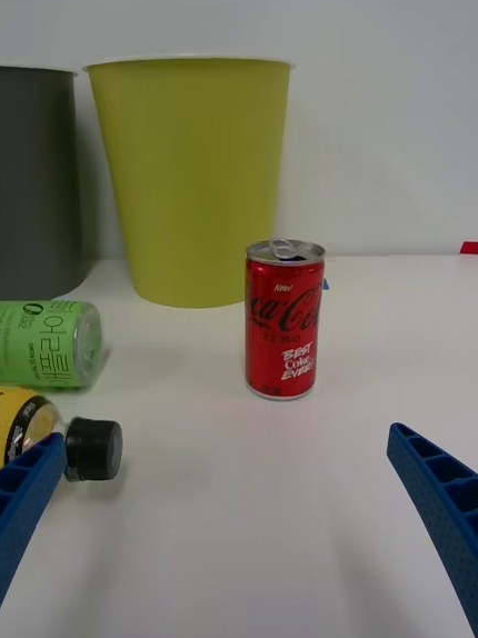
Give me the range from the camera to the point at [449, 311]. Use a full sentence.
From the lens, the point at [449, 311] is about 44.9 centimeters away.
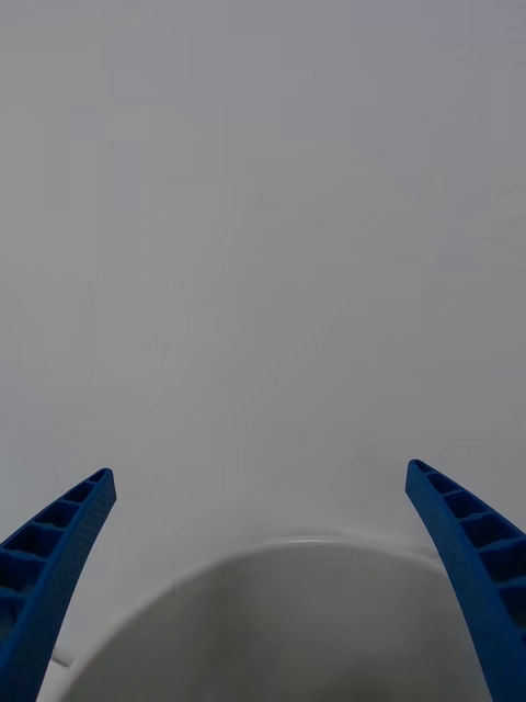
Give me the range from the camera to the point at [201, 251]. Use a full sentence.
From the lens, the point at [201, 251] is about 24.1 centimeters away.
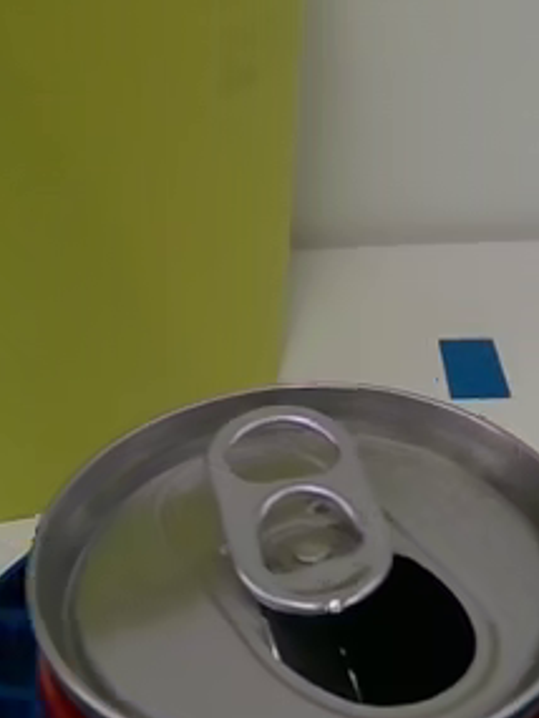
Give me the range from the camera to the point at [512, 197]. Use a full sentence.
From the lens, the point at [512, 197] is about 40.6 centimeters away.
